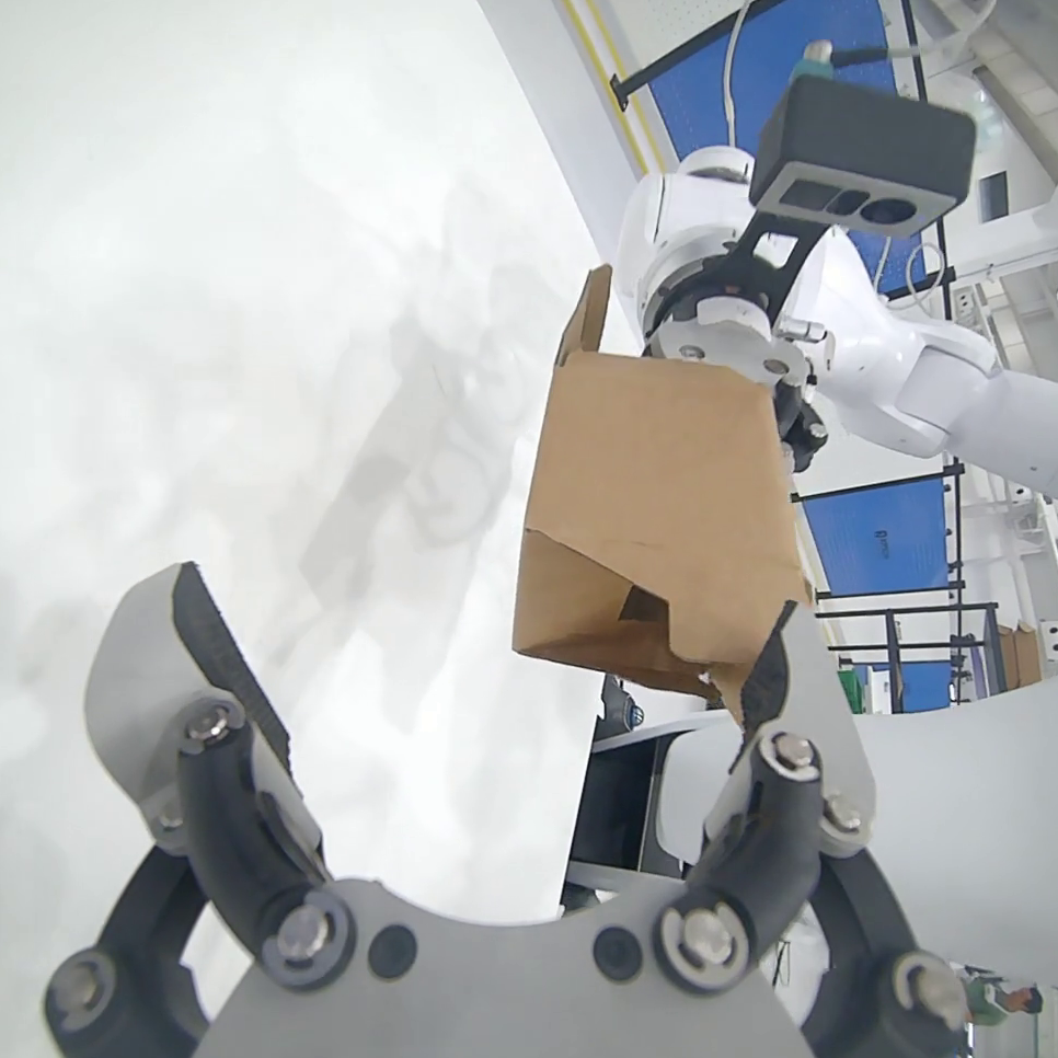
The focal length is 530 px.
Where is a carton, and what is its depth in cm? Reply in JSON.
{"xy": [657, 498], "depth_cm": 15.6}
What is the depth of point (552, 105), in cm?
180.3
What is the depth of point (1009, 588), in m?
4.013
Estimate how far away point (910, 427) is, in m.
0.434
